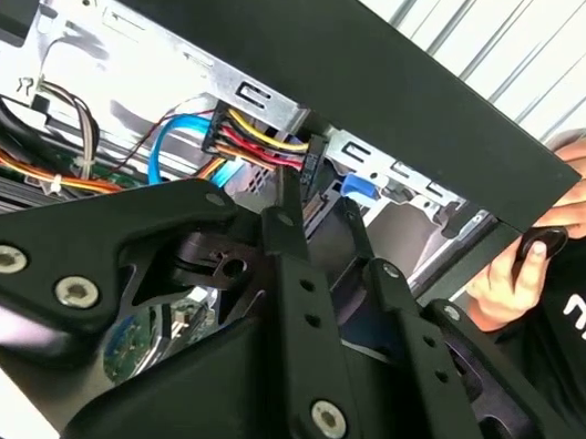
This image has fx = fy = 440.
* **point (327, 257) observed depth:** 5.6 in.
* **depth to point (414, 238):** 10.2 in.
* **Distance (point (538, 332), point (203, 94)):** 21.1 in.
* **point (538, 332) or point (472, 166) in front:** Point (472, 166).
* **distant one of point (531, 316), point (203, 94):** Point (531, 316).
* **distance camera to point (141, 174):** 13.4 in.
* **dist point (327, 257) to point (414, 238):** 5.2 in.
